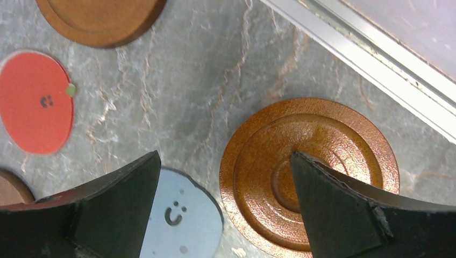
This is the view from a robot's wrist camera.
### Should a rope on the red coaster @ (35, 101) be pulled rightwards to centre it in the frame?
yes

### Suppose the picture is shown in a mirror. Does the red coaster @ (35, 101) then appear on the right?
yes

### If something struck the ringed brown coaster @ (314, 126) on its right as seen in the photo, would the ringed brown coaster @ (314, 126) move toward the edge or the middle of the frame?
the middle

